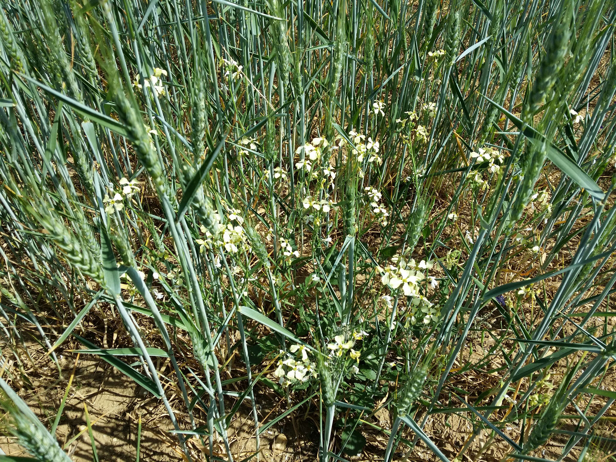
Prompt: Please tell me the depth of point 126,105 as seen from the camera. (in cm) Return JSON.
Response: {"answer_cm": 35.1}

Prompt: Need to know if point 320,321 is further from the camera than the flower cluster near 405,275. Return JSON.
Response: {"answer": true}

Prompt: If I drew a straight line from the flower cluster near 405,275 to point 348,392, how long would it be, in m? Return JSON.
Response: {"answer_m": 0.236}

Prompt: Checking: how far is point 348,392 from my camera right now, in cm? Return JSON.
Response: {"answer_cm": 71.7}

